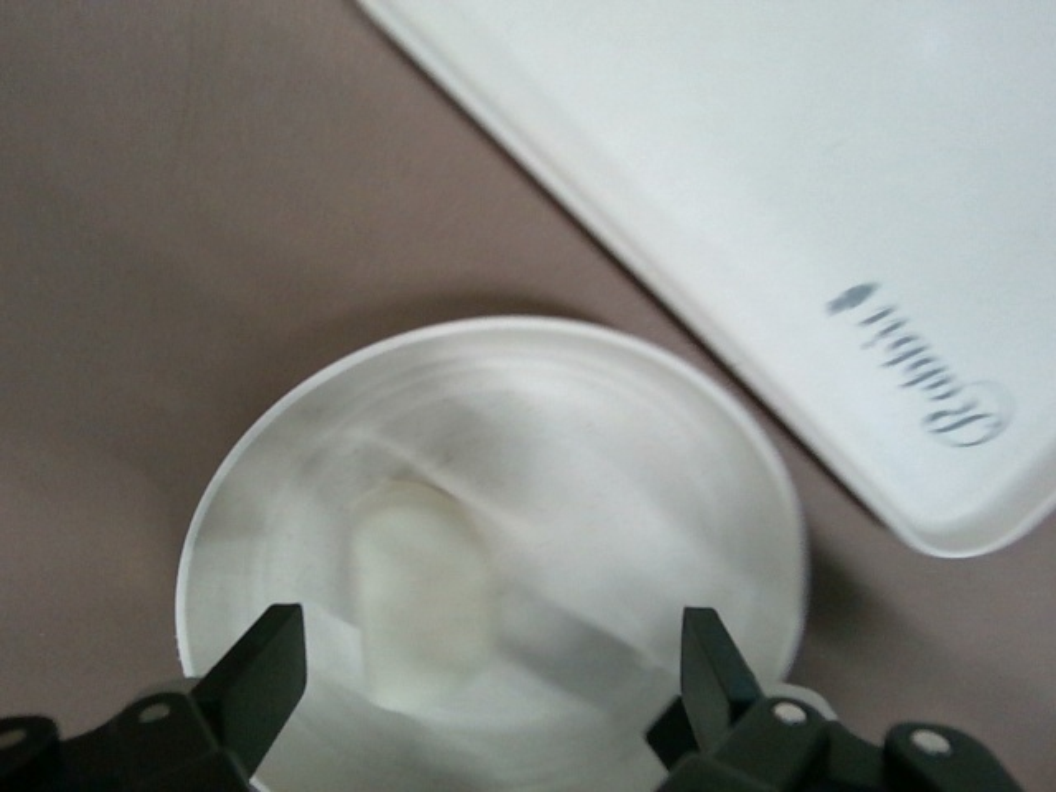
> Where in 3D space is the bun, relative to the camera? Use the camera axes x right, y down, z forward and give the answer in mm.
(-36, 55, 202)
